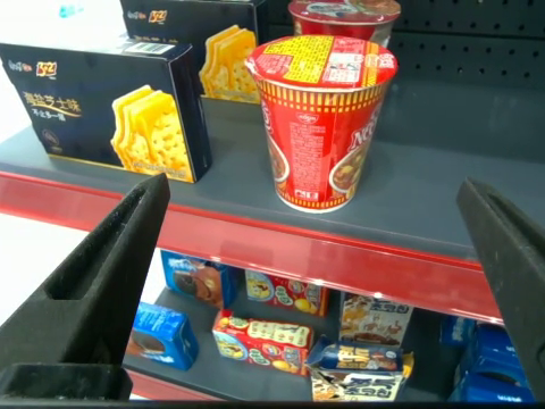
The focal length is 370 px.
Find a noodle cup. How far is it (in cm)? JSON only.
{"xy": [324, 119], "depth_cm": 21.1}
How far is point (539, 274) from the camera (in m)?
0.081
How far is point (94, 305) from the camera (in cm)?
7.6
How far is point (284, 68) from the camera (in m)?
0.215
